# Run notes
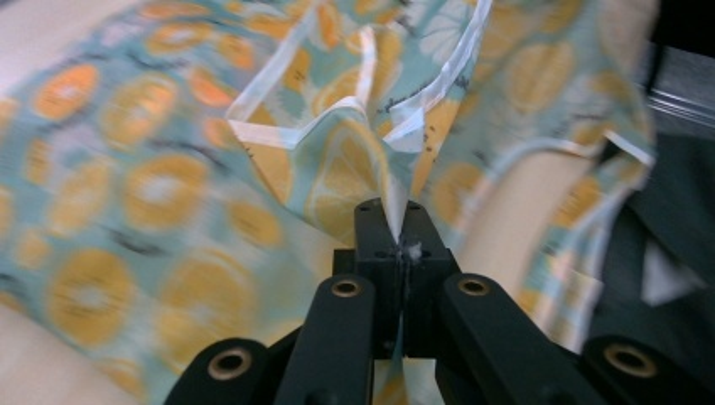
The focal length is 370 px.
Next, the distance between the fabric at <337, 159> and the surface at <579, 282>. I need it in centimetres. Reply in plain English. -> The surface at <579, 282> lies at a distance from the fabric at <337, 159> of about 16.3 cm.
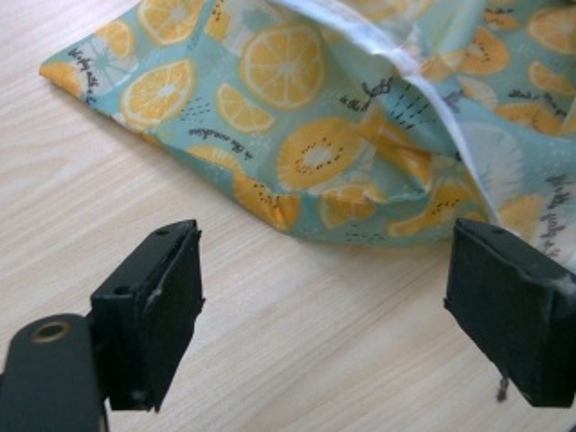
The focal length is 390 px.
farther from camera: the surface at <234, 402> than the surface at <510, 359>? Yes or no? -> yes
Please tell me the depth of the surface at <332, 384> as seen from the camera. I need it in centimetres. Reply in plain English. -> In camera coordinates, the surface at <332, 384> has a depth of 15.8 cm.
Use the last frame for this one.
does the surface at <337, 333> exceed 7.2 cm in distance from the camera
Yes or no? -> yes
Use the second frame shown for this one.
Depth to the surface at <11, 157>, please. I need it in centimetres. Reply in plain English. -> The range from the camera to the surface at <11, 157> is 21.4 cm.
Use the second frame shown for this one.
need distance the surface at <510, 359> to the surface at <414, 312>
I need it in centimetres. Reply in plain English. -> The Euclidean distance from the surface at <510, 359> to the surface at <414, 312> measures 9.7 cm.
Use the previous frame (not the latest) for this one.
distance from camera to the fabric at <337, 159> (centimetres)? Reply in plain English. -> The z-distance from the camera to the fabric at <337, 159> is 16.0 cm.
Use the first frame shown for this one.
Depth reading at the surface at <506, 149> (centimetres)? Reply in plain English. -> The surface at <506, 149> is at a depth of 26.1 cm.
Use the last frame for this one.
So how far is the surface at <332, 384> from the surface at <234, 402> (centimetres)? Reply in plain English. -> Between the surface at <332, 384> and the surface at <234, 402>, the distance is 4.0 cm.
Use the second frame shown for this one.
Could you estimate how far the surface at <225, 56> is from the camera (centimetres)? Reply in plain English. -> From where the picture was taken, the surface at <225, 56> is about 21.2 cm away.
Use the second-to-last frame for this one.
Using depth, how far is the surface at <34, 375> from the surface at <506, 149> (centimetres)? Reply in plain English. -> Going straight from the surface at <34, 375> to the surface at <506, 149> covers 31.7 cm.
